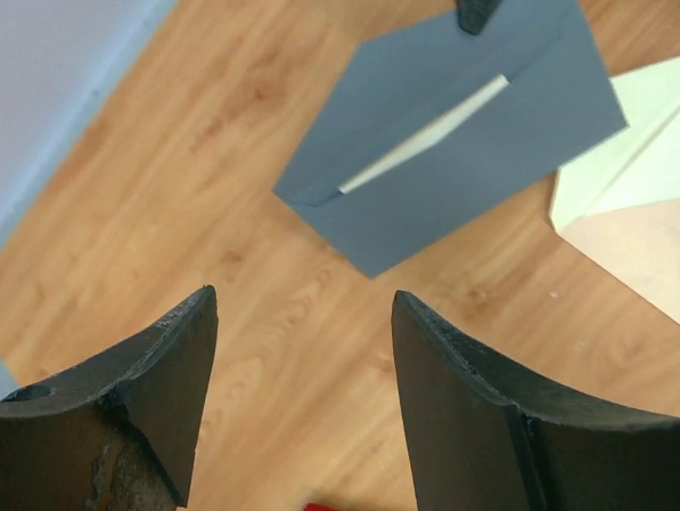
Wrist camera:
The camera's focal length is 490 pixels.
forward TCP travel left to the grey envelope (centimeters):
20
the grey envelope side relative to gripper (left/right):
right
